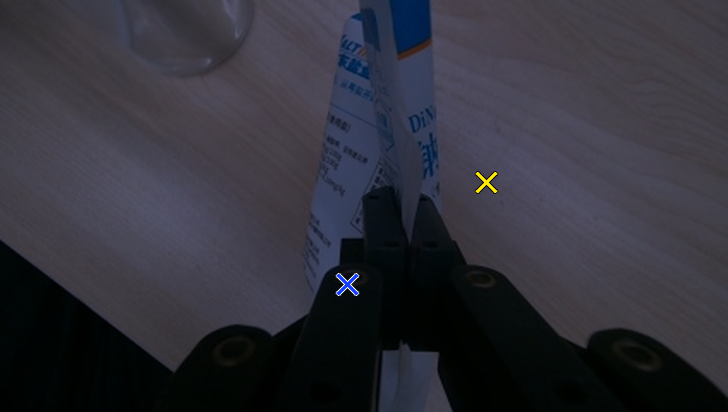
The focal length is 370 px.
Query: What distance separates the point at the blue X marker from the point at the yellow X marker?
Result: Somewhere around 15.8 cm.
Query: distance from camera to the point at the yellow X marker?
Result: 20.9 cm or so.
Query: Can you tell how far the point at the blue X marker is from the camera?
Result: Around 7.1 cm.
